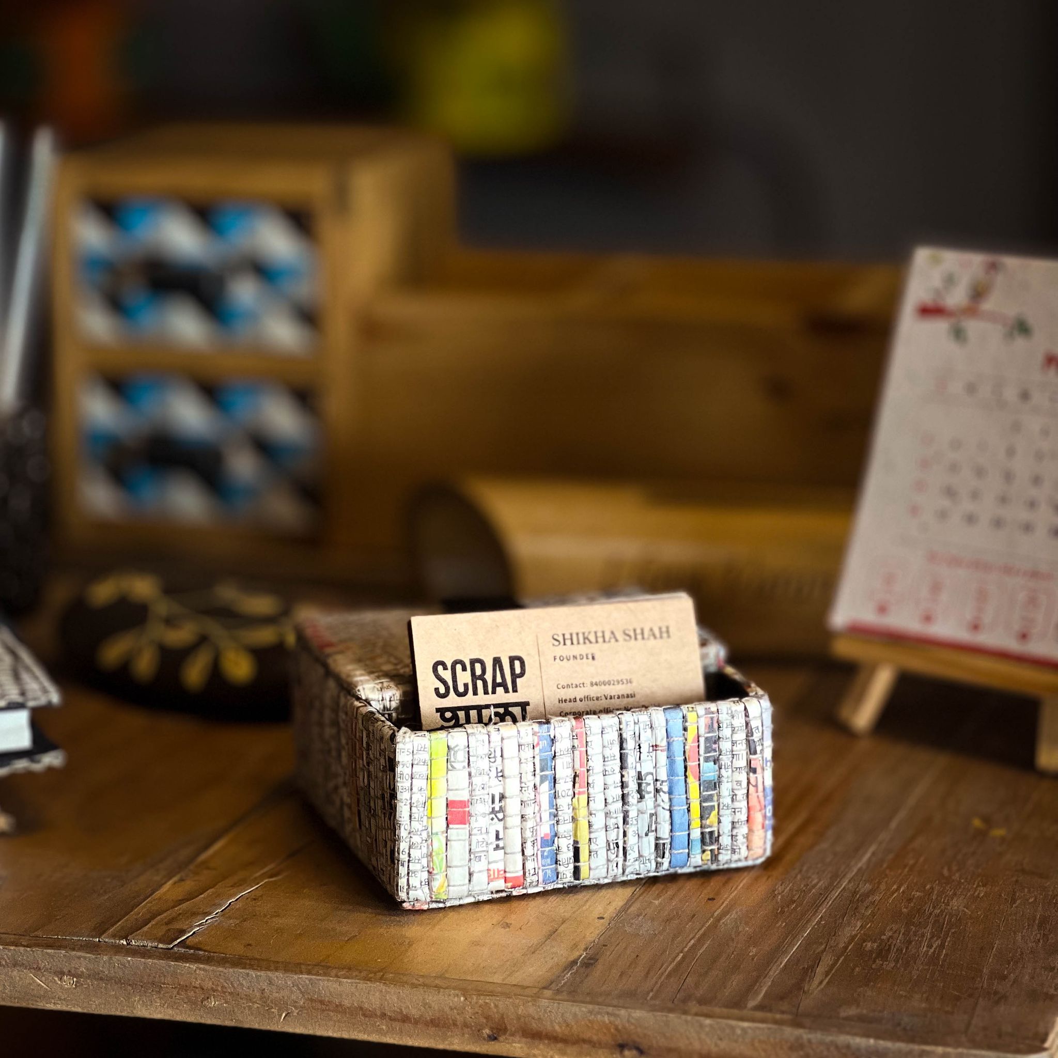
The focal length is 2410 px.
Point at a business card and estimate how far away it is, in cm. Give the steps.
Position in the image: (555, 662)
Endpoints: (415, 674), (696, 649)
Size in pixels = √((696 - 415)² + (674 - 649)²) = 282 px
Actual size ≈ 8.9 cm
Depth = focal length · actual size / size in pixels = 2410 · 8.9 / 282 = 76.1 cm
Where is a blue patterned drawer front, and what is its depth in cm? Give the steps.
Position in the image: (199, 452)
Endpoints: (82, 439), (320, 467)
Size in pixels = √((320 - 82)² + (467 - 439)²) = 240 px
Actual size ≈ 10.9 cm
Depth = focal length · actual size / size in pixels = 2410 · 10.9 / 240 = 109.5 cm
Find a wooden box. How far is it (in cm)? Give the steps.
Position in the image: (228, 327)
Endpoints: (129, 546), (316, 127)
Size in pixels = √((316 - 129)² + (546 - 127)²) = 459 px
Actual size ≈ 20.8 cm
Depth = focal length · actual size / size in pixels = 2410 · 20.8 / 459 = 109.2 cm
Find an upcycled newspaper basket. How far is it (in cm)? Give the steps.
Position in the image: (523, 779)
Endpoints: (298, 749), (768, 808)
Size in pixels = √((768 - 298)² + (808 - 749)²) = 474 px
Actual size ≈ 14.9 cm
Depth = focal length · actual size / size in pixels = 2410 · 14.9 / 474 = 75.8 cm
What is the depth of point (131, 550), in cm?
110.5
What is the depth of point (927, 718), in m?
0.91
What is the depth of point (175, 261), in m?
1.08
